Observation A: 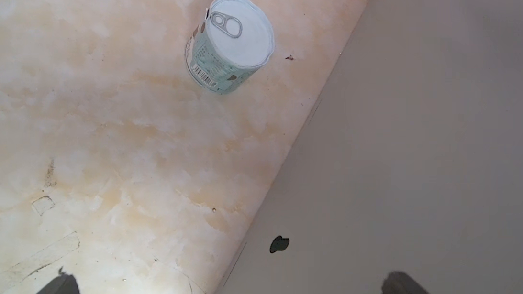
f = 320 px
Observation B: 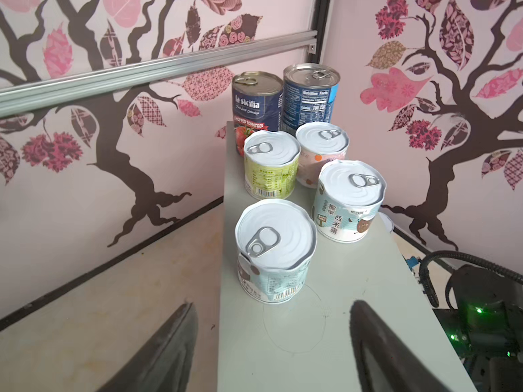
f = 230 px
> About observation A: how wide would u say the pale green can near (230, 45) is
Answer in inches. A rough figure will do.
3 inches.
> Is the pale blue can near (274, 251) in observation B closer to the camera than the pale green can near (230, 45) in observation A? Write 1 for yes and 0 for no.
1
